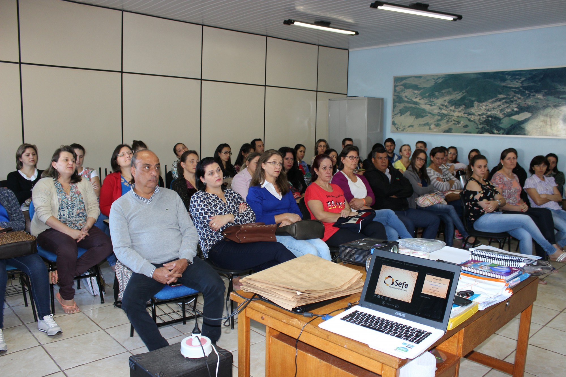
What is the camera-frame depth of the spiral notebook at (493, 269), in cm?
220.9
